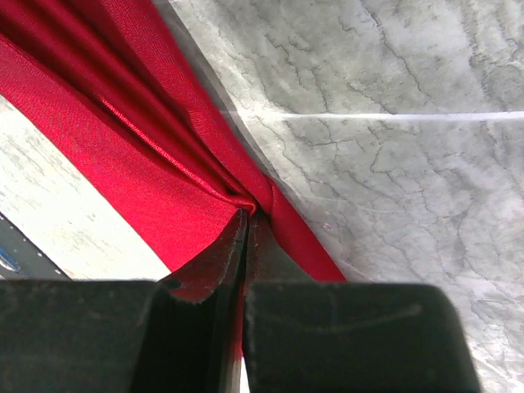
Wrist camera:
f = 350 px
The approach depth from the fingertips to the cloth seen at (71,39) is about 3.6 cm.
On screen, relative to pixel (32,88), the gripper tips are lower.
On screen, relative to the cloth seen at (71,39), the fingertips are lower.
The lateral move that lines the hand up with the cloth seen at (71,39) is 6.4 cm left.
